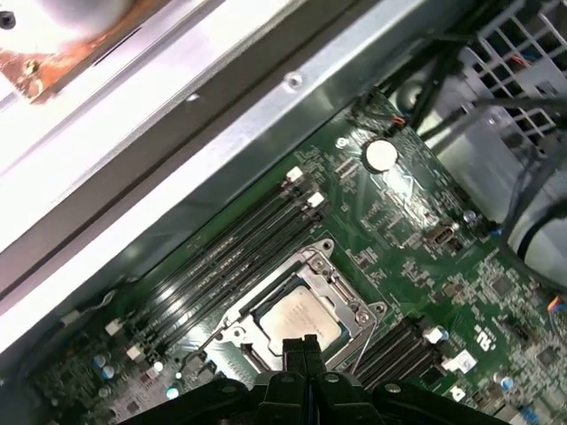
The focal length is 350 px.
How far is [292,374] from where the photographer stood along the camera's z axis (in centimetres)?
11.1

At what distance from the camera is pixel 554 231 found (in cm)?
25.4

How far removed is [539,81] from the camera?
20.9 cm

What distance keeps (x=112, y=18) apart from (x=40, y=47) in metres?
0.056

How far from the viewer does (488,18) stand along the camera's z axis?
21.1 cm

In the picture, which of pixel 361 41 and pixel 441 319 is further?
pixel 441 319

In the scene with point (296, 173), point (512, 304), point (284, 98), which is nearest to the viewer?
point (284, 98)

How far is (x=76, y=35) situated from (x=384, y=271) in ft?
0.881

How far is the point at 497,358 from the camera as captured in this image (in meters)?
0.238

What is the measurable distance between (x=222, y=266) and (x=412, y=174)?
141 mm

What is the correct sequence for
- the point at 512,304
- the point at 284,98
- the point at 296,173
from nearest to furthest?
the point at 284,98 < the point at 296,173 < the point at 512,304

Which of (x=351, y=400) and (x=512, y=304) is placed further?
(x=512, y=304)

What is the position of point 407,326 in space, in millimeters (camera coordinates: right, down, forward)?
(83, 73, 231)

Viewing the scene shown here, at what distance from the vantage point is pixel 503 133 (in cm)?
25.3

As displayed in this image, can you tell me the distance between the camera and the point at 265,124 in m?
0.086

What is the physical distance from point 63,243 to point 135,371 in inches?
7.18

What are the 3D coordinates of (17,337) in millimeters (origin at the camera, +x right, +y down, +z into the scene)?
(-65, 30, 85)

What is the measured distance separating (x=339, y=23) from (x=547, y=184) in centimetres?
24.7

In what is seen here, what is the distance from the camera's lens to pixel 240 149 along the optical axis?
86mm

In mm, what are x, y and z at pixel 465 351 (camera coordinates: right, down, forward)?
(125, 92, 237)

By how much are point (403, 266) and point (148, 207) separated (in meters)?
0.194

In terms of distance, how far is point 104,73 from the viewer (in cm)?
25.5
